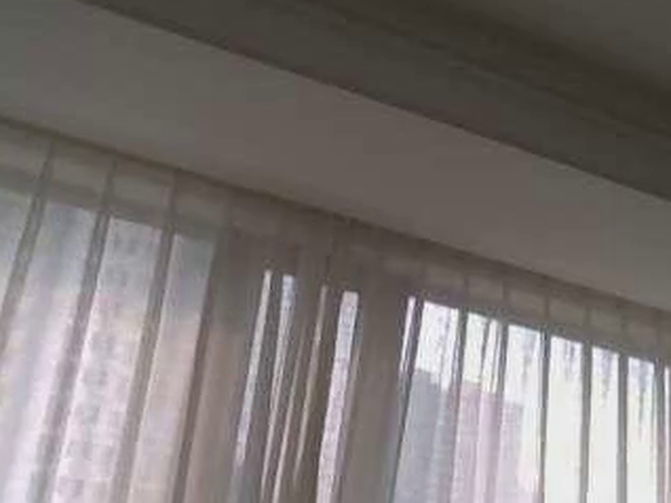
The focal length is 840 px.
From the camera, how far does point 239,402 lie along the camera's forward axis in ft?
8.286

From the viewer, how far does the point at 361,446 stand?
2.645m

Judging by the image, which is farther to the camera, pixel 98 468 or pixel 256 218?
pixel 256 218

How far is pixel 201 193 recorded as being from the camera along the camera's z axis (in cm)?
271.0

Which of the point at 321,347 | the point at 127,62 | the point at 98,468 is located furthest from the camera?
the point at 321,347

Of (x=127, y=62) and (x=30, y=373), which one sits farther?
(x=30, y=373)

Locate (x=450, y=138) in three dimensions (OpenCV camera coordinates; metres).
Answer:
(0.283, -0.273, 2.093)

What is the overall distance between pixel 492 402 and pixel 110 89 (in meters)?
1.628

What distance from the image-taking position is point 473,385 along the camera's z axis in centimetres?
287.1

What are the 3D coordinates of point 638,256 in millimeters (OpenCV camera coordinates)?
(936, 19, 2584)

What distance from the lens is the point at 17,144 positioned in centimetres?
254.4

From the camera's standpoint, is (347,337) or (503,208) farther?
(347,337)

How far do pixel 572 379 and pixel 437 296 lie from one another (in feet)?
1.972

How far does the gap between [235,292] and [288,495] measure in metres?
0.656

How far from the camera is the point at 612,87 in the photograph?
217.5 cm

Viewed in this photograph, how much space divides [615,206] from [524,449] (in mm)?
1000

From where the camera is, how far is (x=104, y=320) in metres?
2.464

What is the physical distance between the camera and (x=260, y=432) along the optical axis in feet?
8.259

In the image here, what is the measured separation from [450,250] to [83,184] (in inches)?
50.34

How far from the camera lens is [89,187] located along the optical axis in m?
2.584

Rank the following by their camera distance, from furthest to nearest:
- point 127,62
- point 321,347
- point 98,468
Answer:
point 321,347 → point 98,468 → point 127,62

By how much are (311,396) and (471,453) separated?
2.004 feet

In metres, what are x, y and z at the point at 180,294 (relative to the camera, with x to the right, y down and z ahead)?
(-0.478, 0.136, 2.573)
